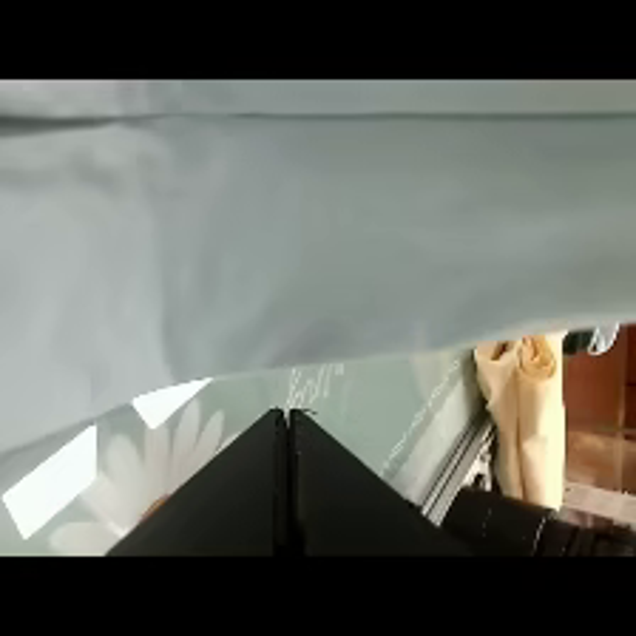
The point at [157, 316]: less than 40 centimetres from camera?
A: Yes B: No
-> A
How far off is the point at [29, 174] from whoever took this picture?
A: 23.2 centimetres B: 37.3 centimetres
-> A
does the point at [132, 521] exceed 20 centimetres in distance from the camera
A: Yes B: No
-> A
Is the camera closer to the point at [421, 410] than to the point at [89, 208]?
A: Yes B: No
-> B
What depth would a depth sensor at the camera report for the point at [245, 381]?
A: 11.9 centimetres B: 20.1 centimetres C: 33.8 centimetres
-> C
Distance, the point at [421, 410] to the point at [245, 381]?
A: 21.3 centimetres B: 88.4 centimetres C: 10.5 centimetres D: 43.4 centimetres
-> A
